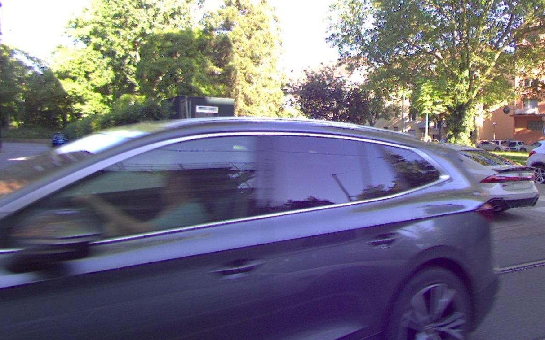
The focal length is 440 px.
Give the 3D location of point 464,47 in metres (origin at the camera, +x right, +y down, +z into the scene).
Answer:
(15.36, -9.38, 33.39)

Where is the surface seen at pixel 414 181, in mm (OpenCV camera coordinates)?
(981, 78, 2973)

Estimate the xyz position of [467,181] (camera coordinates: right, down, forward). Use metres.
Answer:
(1.38, 0.08, 3.02)

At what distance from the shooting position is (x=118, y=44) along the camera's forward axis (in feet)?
178

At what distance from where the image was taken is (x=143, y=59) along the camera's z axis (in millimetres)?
41835

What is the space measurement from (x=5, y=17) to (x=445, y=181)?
8210 centimetres

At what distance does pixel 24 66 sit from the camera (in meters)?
79.2

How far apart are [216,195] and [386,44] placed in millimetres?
40006

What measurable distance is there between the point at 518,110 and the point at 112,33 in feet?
172

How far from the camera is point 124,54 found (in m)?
56.1

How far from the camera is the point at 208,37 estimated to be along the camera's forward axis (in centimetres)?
3906

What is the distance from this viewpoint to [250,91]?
38.5 metres

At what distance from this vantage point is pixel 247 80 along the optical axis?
40679mm

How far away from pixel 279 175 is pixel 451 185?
4.00 ft

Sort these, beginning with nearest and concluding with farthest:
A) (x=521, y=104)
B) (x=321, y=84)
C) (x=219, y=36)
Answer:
(x=219, y=36) < (x=321, y=84) < (x=521, y=104)

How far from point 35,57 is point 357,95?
53.1 metres

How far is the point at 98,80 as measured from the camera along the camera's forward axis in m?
70.7

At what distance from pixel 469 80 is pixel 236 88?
831 inches

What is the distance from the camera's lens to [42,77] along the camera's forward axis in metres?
68.9

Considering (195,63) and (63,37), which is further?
(63,37)

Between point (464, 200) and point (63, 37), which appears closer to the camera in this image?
point (464, 200)

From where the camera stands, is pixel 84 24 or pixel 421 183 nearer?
pixel 421 183

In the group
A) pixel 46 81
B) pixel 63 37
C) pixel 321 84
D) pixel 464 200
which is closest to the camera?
pixel 464 200
